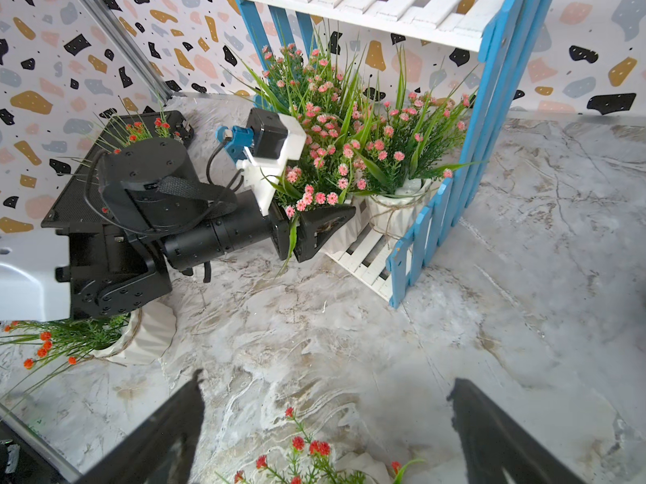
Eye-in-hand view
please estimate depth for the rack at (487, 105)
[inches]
8.5 inches, roughly.

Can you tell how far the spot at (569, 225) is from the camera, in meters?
The depth is 0.370 meters.

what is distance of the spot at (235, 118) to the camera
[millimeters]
658 millimeters from the camera.

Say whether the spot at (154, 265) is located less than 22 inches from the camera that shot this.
yes

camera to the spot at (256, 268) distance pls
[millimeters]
Roughly 463 millimeters.

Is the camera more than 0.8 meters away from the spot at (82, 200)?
no

